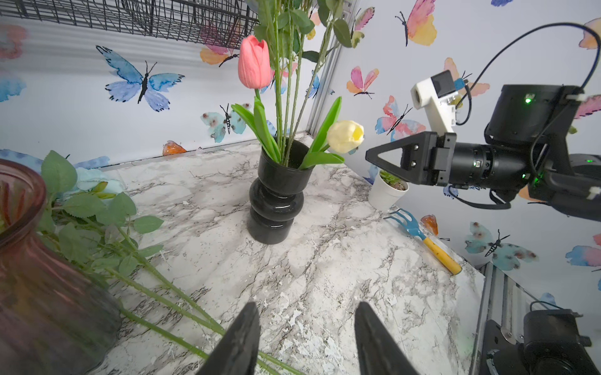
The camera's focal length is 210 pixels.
Question: Can the camera see the blue-and-yellow hand rake right now?
Answer: Yes

Question: I want to know how far the desk at column 325, row 276 is from the camera. In inches, please. Number only.
Answer: 16.3

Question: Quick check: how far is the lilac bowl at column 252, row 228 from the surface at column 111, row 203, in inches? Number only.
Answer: Not in view

Question: Work out how far the surface at column 360, row 224 is from the surface at column 279, row 253. In inches, please. Number only.
Answer: 9.4

Question: what is distance of the cream tulip to the camera
In inches, please. Number only.
Answer: 8.6

